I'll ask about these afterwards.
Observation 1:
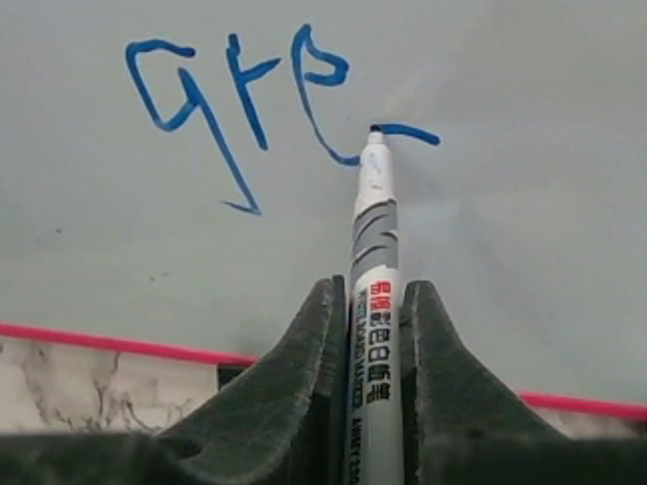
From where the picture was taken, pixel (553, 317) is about 0.222 metres away.
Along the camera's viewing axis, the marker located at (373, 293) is 0.138 metres out.
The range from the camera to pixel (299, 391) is 0.096 metres.
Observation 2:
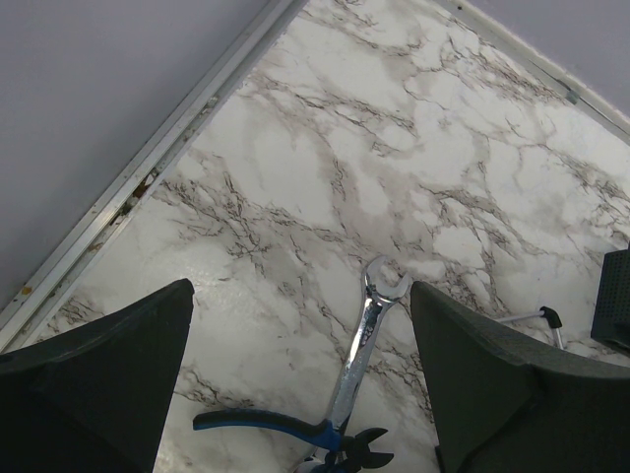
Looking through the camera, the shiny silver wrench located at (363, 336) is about 0.337 metres away.
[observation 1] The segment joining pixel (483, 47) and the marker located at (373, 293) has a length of 0.074 metres.
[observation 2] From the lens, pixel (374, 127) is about 0.389 metres away.
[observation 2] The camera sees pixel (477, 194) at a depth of 0.402 metres.
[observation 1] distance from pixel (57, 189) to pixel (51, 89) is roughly 0.037 metres
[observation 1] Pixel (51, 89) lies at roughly 0.230 metres from the camera.
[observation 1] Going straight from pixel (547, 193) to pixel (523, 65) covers 0.036 metres.
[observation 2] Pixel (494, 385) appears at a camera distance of 0.078 metres.
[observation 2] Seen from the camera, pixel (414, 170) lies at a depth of 0.389 metres.
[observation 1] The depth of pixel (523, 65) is 0.178 metres.
